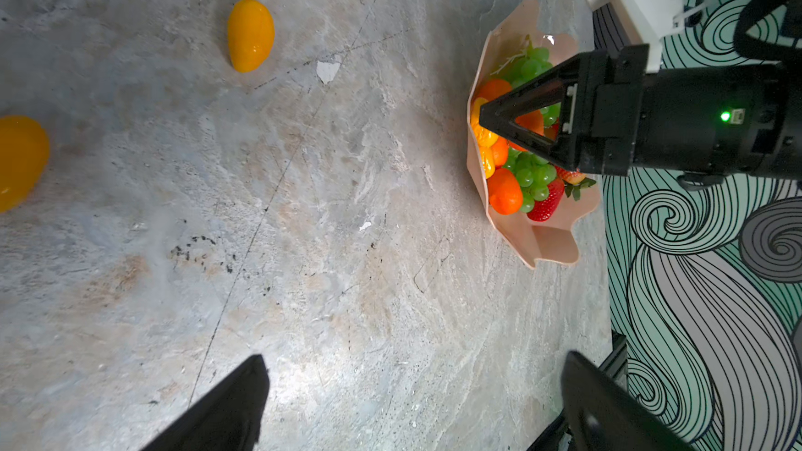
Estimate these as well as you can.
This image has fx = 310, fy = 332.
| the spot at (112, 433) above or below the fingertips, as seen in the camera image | below |
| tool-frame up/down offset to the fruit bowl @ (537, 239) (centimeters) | down: 9.8 |
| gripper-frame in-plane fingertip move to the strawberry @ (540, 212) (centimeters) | right: 13.6, down: 8.6 |
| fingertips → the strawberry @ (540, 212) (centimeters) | 28.0 |
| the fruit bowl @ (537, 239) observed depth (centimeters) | 31.6 |
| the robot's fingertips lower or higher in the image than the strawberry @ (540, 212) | lower |
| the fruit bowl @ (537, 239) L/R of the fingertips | right |
